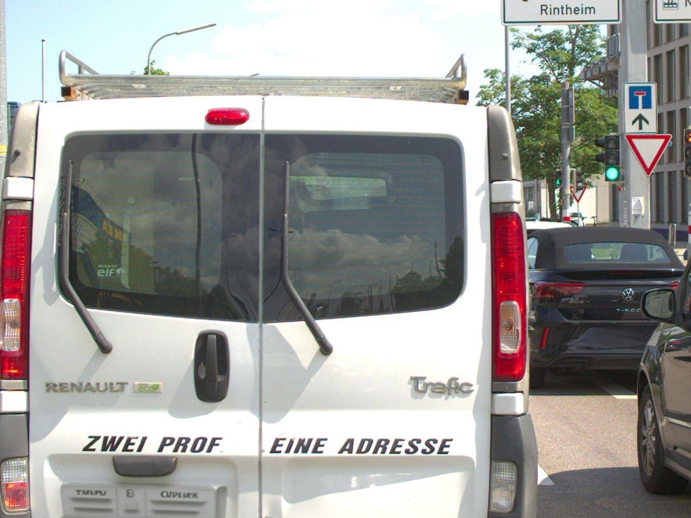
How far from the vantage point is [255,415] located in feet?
17.2

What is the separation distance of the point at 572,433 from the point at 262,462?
23.8ft

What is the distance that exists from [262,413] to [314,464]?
0.24 meters

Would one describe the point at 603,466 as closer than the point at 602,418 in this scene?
Yes

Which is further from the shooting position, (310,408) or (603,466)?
(603,466)

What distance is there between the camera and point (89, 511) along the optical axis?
17.6 feet

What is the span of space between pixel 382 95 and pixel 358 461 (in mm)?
1213

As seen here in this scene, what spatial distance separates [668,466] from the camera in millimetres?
9086

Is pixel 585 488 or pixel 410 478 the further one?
pixel 585 488

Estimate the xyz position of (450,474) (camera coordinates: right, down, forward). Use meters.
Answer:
(0.34, 0.68, 5.22)

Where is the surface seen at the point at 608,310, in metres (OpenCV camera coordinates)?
(2.35, 0.46, 14.61)

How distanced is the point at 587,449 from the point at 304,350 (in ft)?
21.0

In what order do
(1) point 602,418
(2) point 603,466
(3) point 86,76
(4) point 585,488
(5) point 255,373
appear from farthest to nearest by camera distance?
(1) point 602,418, (2) point 603,466, (4) point 585,488, (3) point 86,76, (5) point 255,373

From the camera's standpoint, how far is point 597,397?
14720 millimetres

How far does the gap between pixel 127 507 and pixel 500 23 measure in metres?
24.0

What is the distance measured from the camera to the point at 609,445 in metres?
11.5

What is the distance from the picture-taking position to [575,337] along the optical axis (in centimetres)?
1465

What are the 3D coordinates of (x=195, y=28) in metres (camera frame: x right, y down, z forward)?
(-6.16, -9.42, 66.99)

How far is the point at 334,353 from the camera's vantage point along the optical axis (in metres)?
5.20

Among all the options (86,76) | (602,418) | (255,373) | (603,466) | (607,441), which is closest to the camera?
(255,373)

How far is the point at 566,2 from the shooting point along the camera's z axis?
1115 inches

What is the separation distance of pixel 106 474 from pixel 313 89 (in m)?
1.43

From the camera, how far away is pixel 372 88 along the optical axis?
5.42 metres
